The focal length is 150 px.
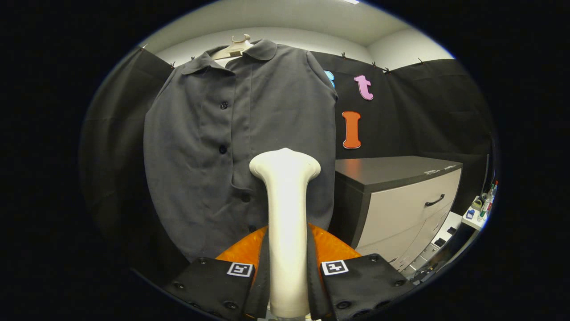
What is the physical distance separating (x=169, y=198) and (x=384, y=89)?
1.72 meters

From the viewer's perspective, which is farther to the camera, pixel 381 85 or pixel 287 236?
pixel 381 85

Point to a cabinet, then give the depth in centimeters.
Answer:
(401,200), 22.6 centimeters

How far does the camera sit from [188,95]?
0.23 meters

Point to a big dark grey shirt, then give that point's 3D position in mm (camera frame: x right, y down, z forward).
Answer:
(214,152), at (-142, -31, 251)

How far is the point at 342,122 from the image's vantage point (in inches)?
39.27

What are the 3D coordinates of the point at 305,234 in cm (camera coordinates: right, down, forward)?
(1.4, 6.6, 11.1)

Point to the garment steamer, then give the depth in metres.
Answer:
[287, 214], 0.122 metres

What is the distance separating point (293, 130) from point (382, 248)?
41.9 cm

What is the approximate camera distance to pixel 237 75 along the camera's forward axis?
0.25 m

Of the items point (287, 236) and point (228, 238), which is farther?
point (228, 238)

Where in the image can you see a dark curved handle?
(434, 199)

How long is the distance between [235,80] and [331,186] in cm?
32.7

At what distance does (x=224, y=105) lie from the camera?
0.818 feet

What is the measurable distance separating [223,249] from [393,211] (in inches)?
15.04

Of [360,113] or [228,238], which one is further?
[360,113]

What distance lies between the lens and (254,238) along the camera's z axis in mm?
110

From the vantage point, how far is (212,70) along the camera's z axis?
23.2cm

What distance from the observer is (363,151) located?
3.471ft

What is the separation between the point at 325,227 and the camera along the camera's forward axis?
0.28 metres

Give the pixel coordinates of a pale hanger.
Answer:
(233, 48)

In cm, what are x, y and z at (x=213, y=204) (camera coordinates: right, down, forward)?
(-15.0, 8.6, 25.2)
